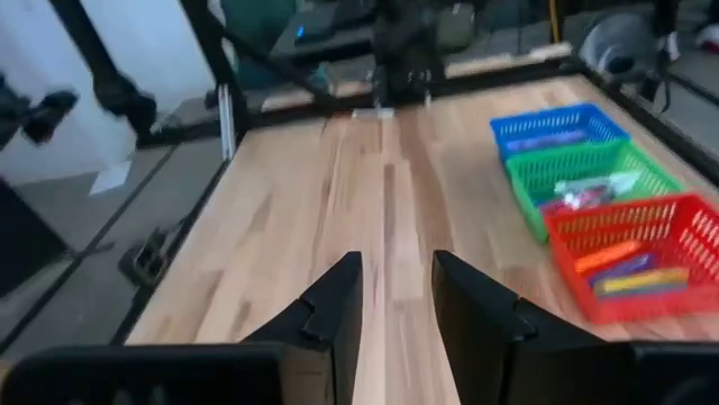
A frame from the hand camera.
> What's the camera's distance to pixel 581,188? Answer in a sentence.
That's 17.8 inches.
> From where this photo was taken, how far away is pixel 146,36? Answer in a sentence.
It's about 104.3 inches away.
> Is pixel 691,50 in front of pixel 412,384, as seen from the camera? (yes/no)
No
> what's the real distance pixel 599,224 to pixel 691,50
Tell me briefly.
Just about 120.5 inches.
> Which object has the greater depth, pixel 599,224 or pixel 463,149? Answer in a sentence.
My answer is pixel 463,149.
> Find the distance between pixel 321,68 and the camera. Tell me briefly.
About 42.1 inches.
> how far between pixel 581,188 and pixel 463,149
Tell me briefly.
About 8.1 inches apart.
